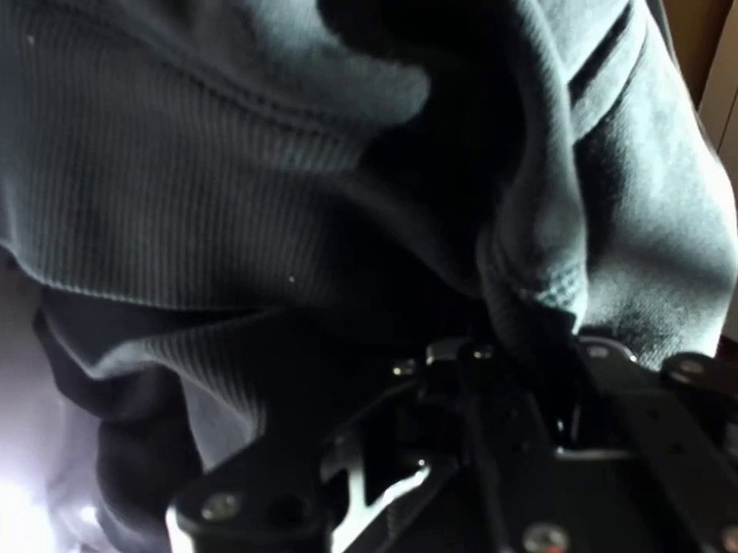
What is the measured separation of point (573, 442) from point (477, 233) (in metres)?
0.053

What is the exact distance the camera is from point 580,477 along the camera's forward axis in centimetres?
8.7

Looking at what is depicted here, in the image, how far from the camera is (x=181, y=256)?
0.120 meters

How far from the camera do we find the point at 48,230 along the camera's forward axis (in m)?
0.116

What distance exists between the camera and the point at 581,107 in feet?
0.403

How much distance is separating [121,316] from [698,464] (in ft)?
0.378

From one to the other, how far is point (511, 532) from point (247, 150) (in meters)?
0.080

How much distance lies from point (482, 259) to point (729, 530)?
0.225ft

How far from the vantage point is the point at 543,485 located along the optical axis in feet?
0.253

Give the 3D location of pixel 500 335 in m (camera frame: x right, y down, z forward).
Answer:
(0.029, 0.013, 0.122)

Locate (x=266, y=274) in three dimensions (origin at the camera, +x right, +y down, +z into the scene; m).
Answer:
(-0.022, 0.000, 0.125)

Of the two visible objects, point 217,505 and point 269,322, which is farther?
point 269,322

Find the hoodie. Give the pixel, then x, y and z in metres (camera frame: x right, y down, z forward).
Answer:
[168, 168], at (-0.039, -0.021, 0.114)

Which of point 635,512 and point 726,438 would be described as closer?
point 635,512

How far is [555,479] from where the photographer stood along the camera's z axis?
80mm

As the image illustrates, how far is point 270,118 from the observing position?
10.6 cm

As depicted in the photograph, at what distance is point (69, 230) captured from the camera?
0.116 metres

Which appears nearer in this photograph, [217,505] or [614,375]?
[217,505]
